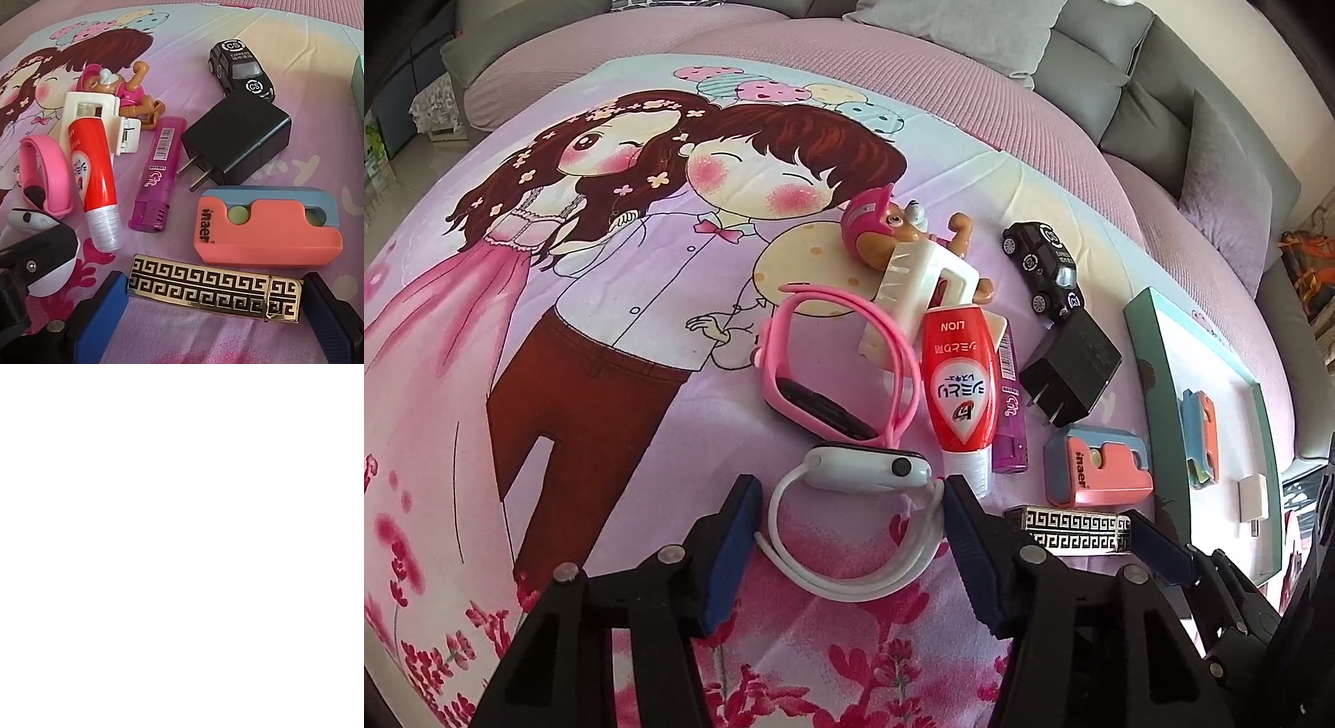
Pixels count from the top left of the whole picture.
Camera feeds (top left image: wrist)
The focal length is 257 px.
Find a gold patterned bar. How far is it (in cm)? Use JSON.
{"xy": [215, 293], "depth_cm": 10.5}
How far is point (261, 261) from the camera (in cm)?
11.2
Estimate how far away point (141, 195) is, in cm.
13.8
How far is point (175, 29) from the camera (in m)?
0.236
